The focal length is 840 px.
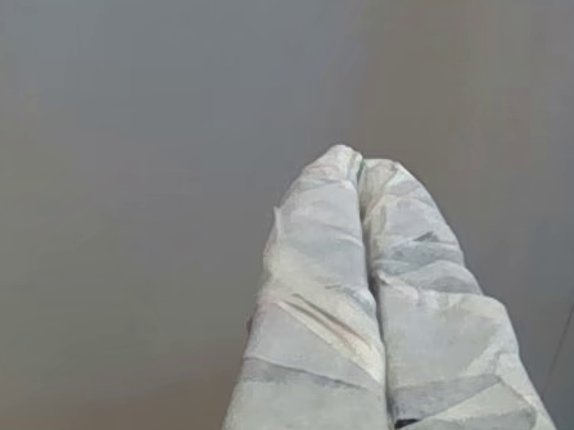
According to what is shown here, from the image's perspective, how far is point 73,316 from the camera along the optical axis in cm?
44.8

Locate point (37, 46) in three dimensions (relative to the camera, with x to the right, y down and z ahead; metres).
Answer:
(-0.103, -0.069, 0.345)

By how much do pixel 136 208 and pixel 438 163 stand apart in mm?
179

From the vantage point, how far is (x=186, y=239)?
0.445 m

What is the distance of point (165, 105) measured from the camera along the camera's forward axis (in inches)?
15.27

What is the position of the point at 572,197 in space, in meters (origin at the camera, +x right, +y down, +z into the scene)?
(0.193, -0.012, 0.568)

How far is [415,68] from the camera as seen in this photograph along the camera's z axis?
43.6cm

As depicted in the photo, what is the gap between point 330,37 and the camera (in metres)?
0.401

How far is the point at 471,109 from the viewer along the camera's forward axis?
47.3 cm

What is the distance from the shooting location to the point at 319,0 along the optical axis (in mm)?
385

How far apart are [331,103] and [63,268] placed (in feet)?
0.525

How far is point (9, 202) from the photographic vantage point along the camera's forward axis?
38.6cm

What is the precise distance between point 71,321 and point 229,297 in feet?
0.300

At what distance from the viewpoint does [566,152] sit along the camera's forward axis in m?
0.535

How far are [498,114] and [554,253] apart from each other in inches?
6.34

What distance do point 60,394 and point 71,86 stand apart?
0.673ft

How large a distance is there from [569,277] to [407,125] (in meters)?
0.248

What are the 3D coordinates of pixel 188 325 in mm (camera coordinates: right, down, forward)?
(-58, 64, 488)
